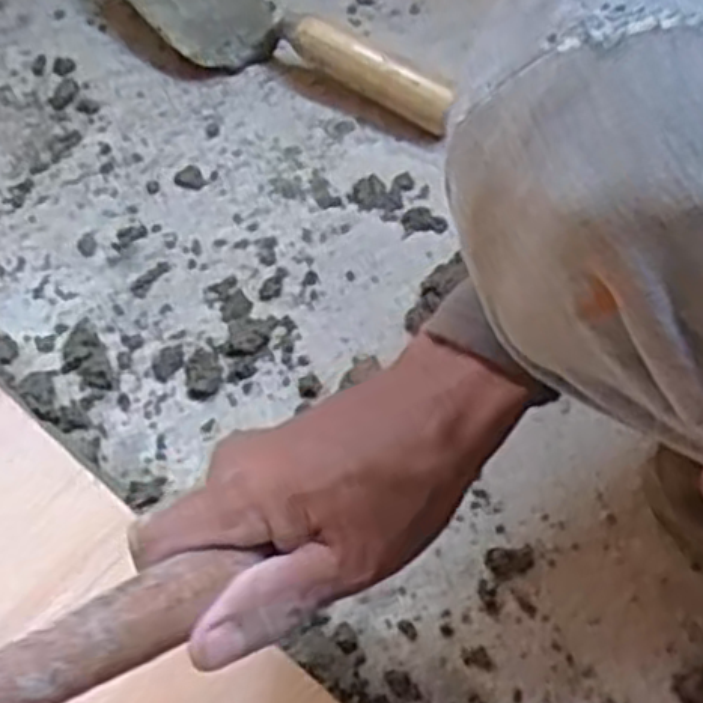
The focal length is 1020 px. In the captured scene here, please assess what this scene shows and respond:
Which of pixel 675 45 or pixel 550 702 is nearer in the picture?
pixel 675 45

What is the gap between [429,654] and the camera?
518 millimetres

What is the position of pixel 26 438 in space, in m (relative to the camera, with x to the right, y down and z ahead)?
(-0.180, 0.048, 0.556)

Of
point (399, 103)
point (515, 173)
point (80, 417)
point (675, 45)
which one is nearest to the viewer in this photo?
point (675, 45)

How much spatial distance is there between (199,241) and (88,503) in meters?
0.203

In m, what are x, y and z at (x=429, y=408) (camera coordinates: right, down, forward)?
(0.028, 0.021, 0.378)

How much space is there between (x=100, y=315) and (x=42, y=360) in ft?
0.148

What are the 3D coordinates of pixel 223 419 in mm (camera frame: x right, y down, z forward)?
(-75, 39, 591)

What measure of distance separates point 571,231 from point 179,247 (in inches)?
19.01

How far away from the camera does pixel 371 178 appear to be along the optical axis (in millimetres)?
679

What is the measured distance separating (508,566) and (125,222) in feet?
1.099

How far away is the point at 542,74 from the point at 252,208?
470mm

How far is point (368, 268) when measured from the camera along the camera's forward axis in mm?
643

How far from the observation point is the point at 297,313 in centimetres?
62.8

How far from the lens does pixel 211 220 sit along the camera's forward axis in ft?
2.194

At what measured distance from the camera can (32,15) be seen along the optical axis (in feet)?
2.625

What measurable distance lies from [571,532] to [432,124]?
0.288 metres

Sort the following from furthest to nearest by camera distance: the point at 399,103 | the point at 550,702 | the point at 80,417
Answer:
the point at 399,103, the point at 80,417, the point at 550,702

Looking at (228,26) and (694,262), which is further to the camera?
(228,26)

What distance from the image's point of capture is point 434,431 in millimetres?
374

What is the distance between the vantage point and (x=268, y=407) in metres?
0.595

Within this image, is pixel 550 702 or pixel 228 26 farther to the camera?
pixel 228 26

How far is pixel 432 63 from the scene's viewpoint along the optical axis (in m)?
0.727
